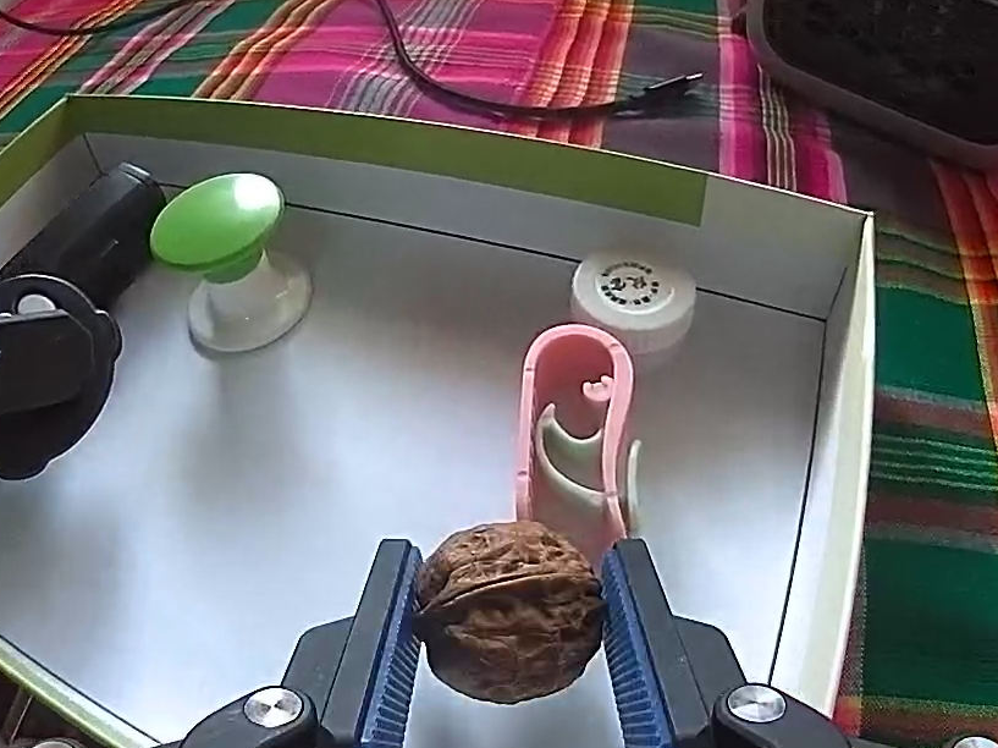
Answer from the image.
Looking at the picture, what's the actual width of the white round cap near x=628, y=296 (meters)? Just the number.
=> 0.027
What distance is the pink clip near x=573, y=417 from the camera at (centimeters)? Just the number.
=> 14.5
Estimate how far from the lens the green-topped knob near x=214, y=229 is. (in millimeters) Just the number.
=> 160
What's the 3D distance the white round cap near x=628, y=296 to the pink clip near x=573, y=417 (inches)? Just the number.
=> 1.2
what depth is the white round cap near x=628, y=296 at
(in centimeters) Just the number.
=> 15.5
